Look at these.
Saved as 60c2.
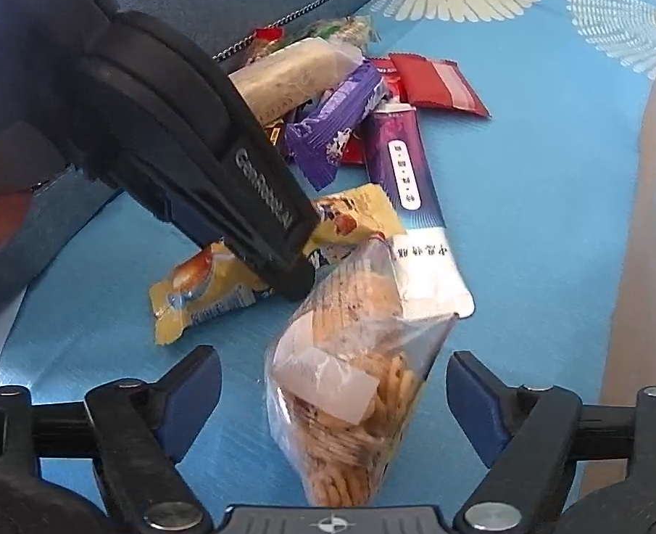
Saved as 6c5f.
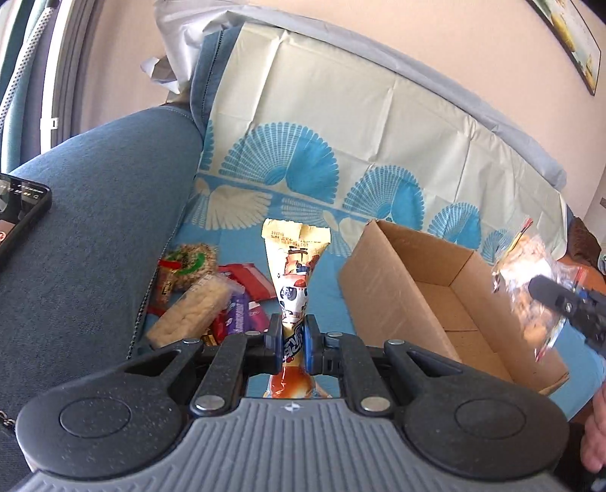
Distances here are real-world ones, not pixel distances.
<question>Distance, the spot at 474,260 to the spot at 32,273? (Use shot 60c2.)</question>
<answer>235 mm</answer>
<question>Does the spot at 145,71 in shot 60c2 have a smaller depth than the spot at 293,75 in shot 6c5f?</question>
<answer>Yes</answer>
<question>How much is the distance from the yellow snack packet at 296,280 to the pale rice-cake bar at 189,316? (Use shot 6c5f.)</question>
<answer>185 mm</answer>
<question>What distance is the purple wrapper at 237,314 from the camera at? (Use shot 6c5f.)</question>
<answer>301 mm</answer>
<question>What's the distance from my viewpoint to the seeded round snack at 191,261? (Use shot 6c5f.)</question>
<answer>361 mm</answer>
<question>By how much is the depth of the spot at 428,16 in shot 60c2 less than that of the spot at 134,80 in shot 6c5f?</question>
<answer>136 mm</answer>
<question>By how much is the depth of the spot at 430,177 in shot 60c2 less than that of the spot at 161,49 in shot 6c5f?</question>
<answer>284 mm</answer>
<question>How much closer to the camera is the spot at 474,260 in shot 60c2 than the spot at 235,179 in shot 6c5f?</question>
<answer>312 mm</answer>
